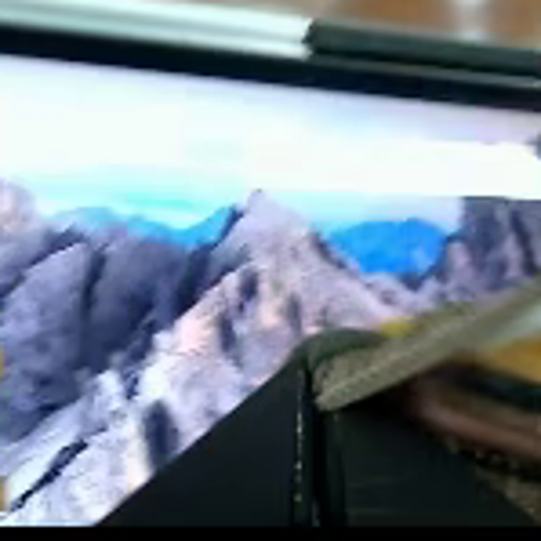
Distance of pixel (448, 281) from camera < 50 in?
yes
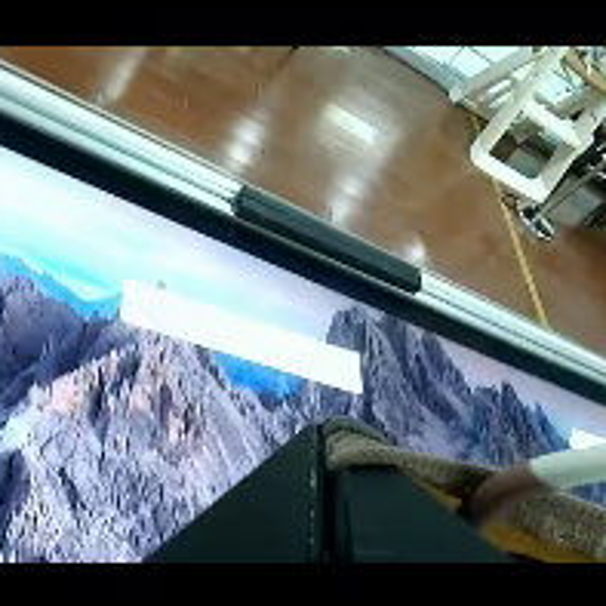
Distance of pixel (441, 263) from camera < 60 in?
no
